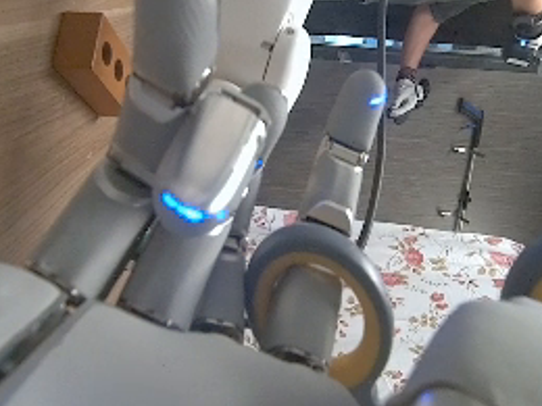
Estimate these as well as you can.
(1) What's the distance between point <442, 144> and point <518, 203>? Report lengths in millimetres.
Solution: 450
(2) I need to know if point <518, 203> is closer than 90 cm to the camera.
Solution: No
